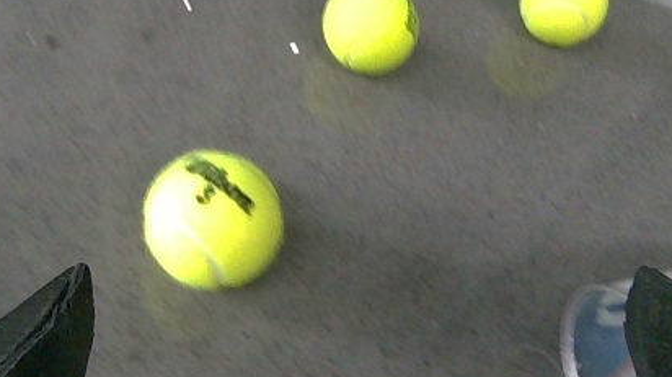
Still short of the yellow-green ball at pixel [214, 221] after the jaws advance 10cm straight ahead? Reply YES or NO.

YES

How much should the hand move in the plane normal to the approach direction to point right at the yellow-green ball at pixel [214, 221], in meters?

0.045 left; 0.106 down

